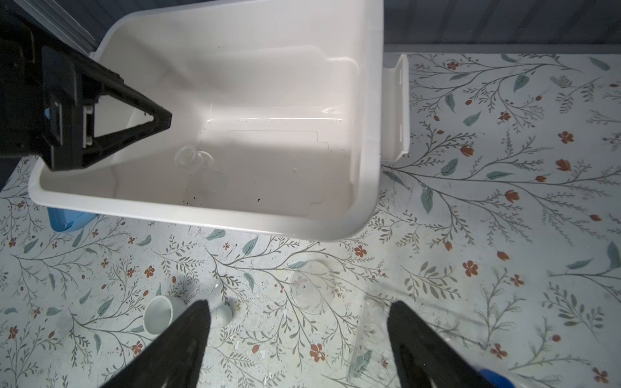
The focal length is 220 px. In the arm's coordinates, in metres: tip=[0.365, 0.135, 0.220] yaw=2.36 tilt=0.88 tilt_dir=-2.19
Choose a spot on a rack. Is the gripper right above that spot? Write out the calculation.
Rack: pixel (365, 336)
Where the gripper would land: (327, 294)
Gap right in the picture ≈ 0.044 m
Gap up in the picture ≈ -0.043 m
Picture right, in the arm's axes = (cos(yaw), sin(yaw)) = (cos(2.36), sin(2.36)) = (-0.710, 0.704)
Picture up, in the arm's axes = (-sin(yaw), cos(yaw)) = (-0.704, -0.710)
Move = gap right × picture right + gap up × picture up = 0.044 × (-0.710, 0.704) + (-0.043) × (-0.704, -0.710) = (-0.001, 0.062) m
New position = tip + move = (0.365, 0.135) + (-0.001, 0.062) = (0.364, 0.197) m
Length of the move = √((-0.001)² + 0.062²) = 0.062 m
Lined up (within 0.02 m)? 0.062 ≥ 0.02, so no
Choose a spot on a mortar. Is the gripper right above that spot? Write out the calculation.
Mortar: pixel (160, 314)
Where the gripper would land: (327, 294)
Gap right in the picture ≈ -0.226 m
Gap up in the picture ≈ -0.022 m
Picture right, in the arm's axes = (cos(yaw), sin(yaw)) = (cos(2.36), sin(2.36)) = (-0.710, 0.704)
Picture up, in the arm's axes = (-sin(yaw), cos(yaw)) = (-0.704, -0.710)
Move = gap right × picture right + gap up × picture up = -0.226 × (-0.710, 0.704) + (-0.022) × (-0.704, -0.710) = (0.176, -0.143) m
New position = tip + move = (0.365, 0.135) + (0.176, -0.143) = (0.541, -0.008) m
Length of the move = √(0.176² + (-0.143)²) = 0.227 m
Lined up (within 0.02 m)? 0.227 ≥ 0.02, so no
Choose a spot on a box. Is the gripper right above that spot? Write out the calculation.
Box: pixel (201, 214)
Where the gripper would land: (327, 294)
Gap right in the picture ≈ -0.079 m
Gap up in the picture ≈ 0.057 m
Picture right, in the arm's axes = (cos(yaw), sin(yaw)) = (cos(2.36), sin(2.36)) = (-0.710, 0.704)
Picture up, in the arm's axes = (-sin(yaw), cos(yaw)) = (-0.704, -0.710)
Move = gap right × picture right + gap up × picture up = -0.079 × (-0.710, 0.704) + 0.057 × (-0.704, -0.710) = (0.016, -0.096) m
New position = tip + move = (0.365, 0.135) + (0.016, -0.096) = (0.381, 0.039) m
Length of the move = √(0.016² + (-0.096)²) = 0.097 m
Lined up (within 0.02 m)? 0.097 ≥ 0.02, so no
